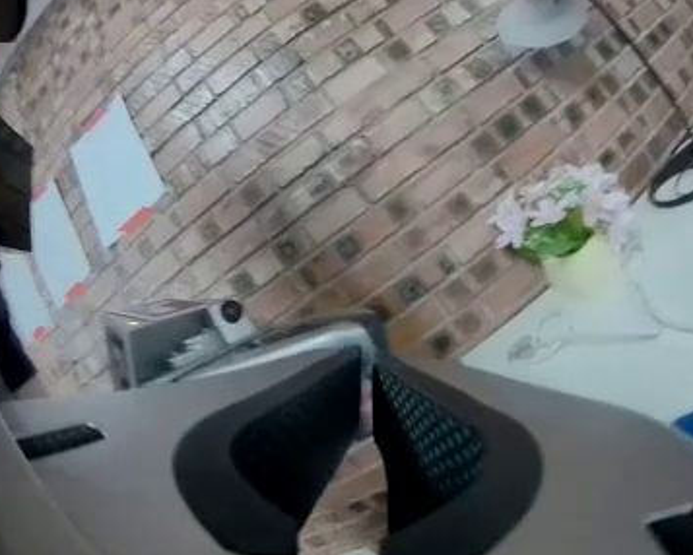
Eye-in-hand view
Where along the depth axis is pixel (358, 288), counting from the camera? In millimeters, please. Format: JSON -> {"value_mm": 520}
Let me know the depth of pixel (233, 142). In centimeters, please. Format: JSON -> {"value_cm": 49.1}
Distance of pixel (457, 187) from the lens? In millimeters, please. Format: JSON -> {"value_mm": 465}
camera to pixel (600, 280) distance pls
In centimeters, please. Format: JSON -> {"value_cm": 35.8}
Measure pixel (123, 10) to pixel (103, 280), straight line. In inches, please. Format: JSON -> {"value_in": 27.4}
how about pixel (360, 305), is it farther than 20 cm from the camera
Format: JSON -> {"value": true}
